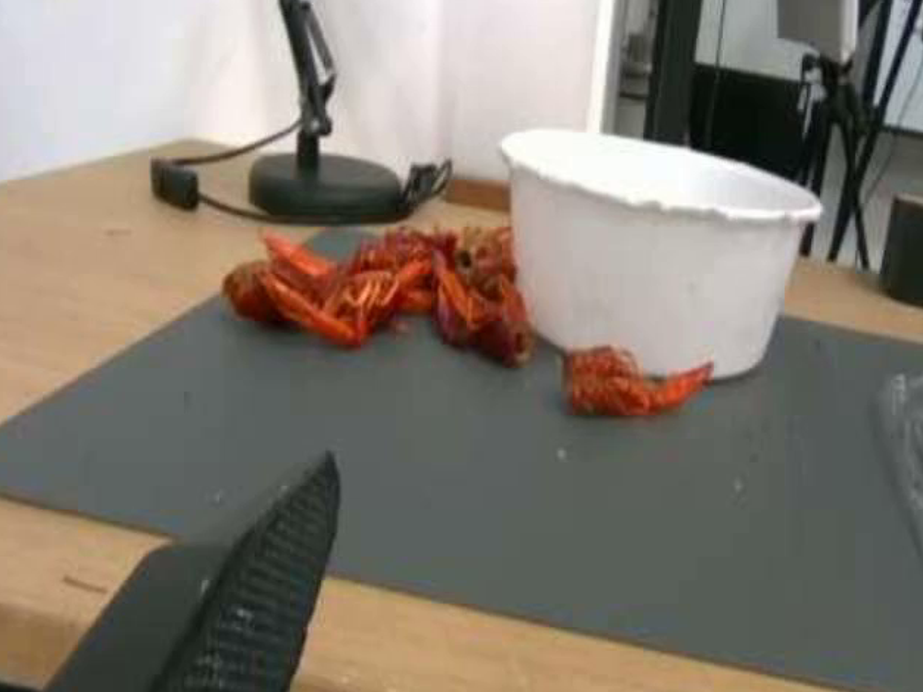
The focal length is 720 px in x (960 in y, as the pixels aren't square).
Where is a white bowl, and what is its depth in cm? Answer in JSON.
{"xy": [657, 246], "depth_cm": 41.9}
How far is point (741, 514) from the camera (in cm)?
34.5
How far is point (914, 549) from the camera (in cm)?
34.1
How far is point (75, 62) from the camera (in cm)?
85.9
